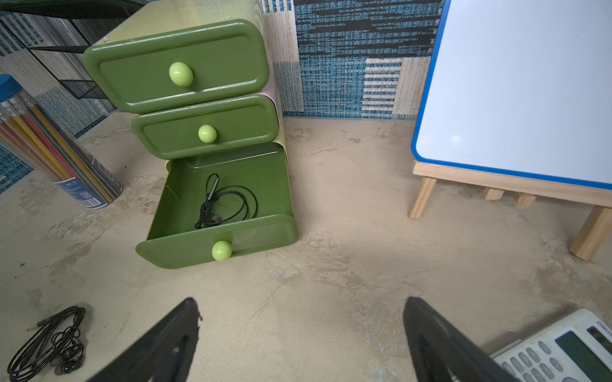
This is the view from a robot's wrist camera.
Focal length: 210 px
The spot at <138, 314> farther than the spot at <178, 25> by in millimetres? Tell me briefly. Estimated 39 mm.
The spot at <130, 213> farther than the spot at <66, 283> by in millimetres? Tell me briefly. Estimated 75 mm.
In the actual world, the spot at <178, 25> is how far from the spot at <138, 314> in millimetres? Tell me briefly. I'd say 332 mm.
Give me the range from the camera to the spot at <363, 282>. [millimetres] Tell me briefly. Roughly 269 mm.
